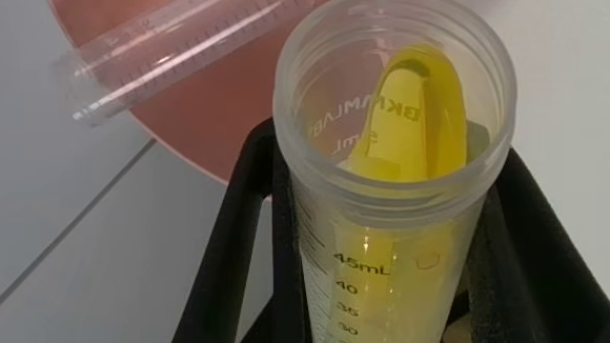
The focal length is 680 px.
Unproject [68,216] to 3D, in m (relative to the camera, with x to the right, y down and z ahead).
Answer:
(-0.144, 0.027, 0.418)

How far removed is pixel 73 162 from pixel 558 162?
0.27m

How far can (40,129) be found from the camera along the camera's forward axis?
1.219 ft

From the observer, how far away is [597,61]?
24.2cm

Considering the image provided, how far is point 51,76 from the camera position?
14.30 inches

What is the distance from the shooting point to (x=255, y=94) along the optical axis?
300 millimetres

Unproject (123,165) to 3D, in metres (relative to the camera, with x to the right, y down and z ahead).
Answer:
(-0.118, -0.004, 0.447)

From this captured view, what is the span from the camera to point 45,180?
0.39 meters

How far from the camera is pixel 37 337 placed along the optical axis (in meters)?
0.43

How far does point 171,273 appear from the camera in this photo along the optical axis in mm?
556

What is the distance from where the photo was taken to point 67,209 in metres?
0.41

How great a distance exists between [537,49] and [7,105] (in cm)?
25.6

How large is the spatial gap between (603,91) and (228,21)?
14.4 centimetres

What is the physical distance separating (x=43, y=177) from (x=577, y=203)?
283 mm

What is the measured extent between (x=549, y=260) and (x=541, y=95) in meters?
0.19

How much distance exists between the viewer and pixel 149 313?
0.55m

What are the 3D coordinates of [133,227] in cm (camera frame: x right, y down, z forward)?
(-12.1, 4.0, 48.3)
